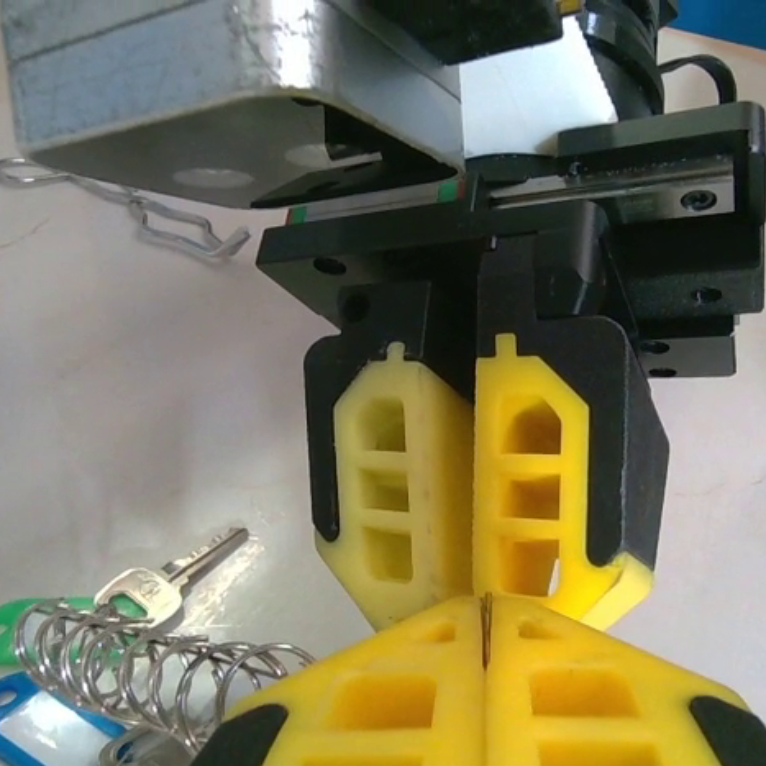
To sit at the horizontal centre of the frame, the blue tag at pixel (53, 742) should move right.
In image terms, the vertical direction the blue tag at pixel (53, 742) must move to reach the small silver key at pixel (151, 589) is up.
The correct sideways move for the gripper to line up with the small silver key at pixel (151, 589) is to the left.
